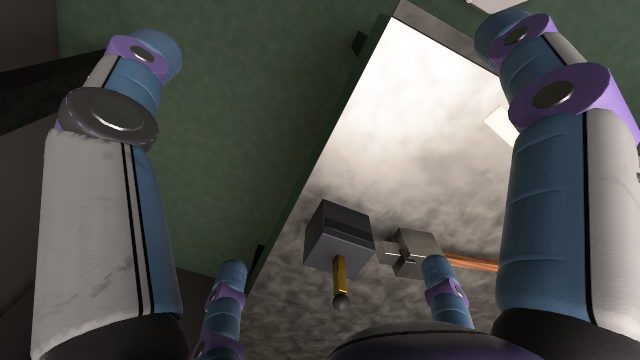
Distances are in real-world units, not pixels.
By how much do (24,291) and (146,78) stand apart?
2.34 metres

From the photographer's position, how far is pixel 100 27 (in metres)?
1.17

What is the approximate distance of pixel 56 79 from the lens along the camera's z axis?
2.805 ft

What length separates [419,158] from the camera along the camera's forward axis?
2.000ft

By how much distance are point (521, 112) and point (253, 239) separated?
6.184 ft

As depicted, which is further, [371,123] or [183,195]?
[183,195]

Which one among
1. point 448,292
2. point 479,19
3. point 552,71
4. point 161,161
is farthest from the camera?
point 161,161

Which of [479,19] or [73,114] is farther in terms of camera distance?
[479,19]

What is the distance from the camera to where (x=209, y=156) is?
4.931 feet

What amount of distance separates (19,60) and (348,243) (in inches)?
56.67

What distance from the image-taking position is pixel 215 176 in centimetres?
157.4

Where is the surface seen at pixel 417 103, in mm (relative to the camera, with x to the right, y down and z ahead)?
(192, -150, 543)

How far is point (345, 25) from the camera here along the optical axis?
1153 millimetres

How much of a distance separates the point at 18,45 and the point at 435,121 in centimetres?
150.3

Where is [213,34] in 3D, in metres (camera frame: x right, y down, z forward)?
(-0.454, -0.621, 1.178)

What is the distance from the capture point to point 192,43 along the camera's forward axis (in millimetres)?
1198

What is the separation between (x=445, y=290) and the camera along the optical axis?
0.585 feet

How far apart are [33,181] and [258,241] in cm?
118.5

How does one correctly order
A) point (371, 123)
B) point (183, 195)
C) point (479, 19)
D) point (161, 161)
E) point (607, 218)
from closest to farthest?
point (607, 218), point (371, 123), point (479, 19), point (161, 161), point (183, 195)

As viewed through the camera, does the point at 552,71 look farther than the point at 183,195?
No

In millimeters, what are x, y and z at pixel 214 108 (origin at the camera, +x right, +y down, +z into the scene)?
(-518, -351, 1355)

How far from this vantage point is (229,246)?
1.89 meters

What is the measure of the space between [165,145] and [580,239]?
1677 mm
